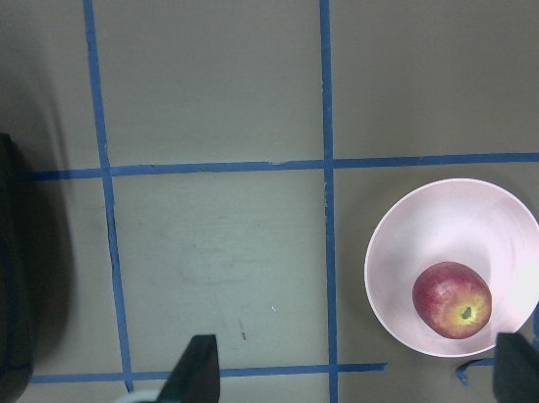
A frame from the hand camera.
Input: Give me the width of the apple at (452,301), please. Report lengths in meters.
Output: 0.080
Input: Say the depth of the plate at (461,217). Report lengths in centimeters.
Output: 50.4
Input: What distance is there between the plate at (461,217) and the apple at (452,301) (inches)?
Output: 4.1
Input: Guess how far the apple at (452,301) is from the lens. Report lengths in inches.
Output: 17.7
